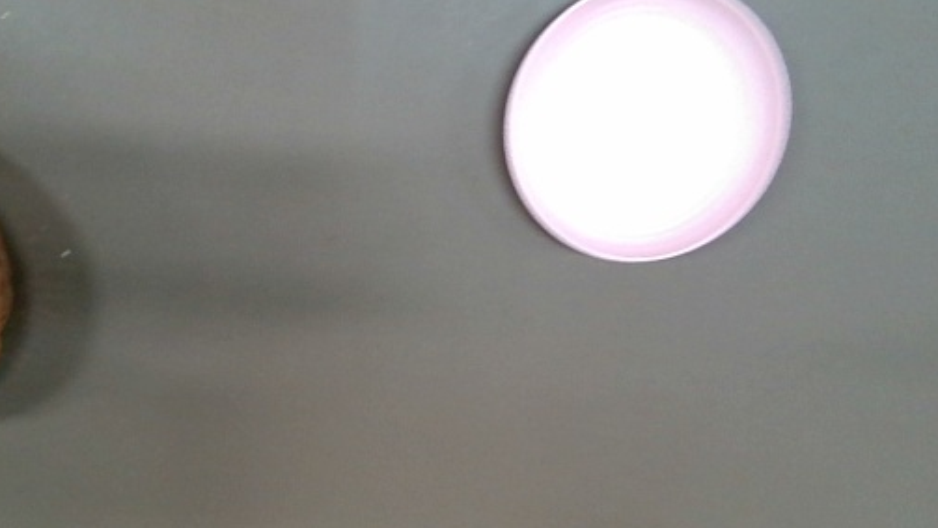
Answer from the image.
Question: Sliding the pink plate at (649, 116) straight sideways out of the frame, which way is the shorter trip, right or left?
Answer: right

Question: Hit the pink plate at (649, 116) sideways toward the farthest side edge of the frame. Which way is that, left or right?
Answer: left

